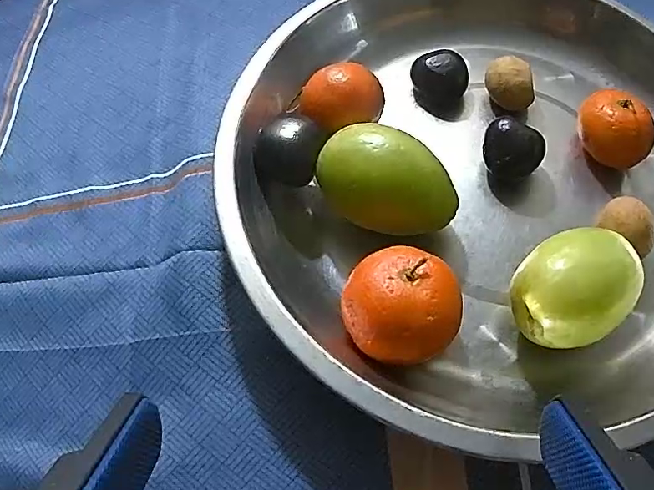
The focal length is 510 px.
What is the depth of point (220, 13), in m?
0.260
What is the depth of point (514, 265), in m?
0.191
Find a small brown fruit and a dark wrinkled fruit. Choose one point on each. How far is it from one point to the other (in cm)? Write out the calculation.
Small brown fruit: pixel (625, 215), depth ~ 17.4 cm
Dark wrinkled fruit: pixel (514, 147), depth ~ 19.2 cm
Gap in the image plane ~ 4.8 cm
Depth gap = 19.2 - 17.4 = 1.8 cm
Straight-line distance = sqrt(gap in the image plane**2 + depth gap**2) = sqrt(4.8**2 + 1.8**2) = 5.1 cm
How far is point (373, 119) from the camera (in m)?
0.199
